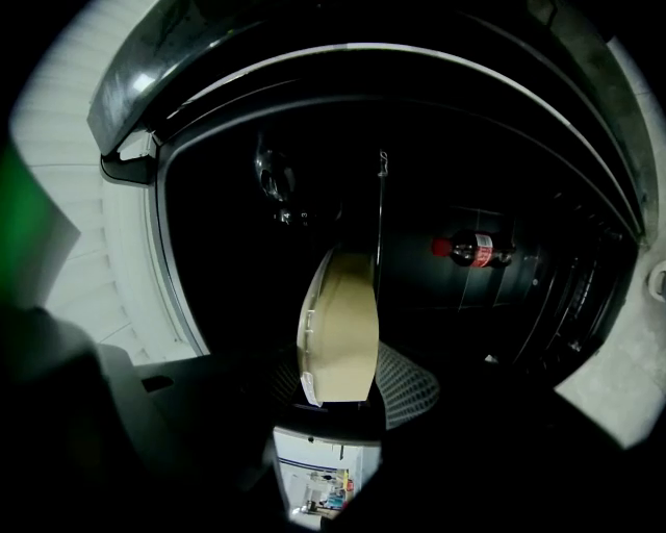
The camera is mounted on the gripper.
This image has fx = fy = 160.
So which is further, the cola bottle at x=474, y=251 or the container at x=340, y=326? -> The cola bottle is the more distant one.
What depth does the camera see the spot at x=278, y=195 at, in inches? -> That's 4.2 inches.
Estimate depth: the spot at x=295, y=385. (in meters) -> Its depth is about 0.088 meters.
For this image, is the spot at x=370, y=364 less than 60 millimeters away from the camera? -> no
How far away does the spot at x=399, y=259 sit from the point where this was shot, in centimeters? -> I'd estimate 33.1 centimeters.
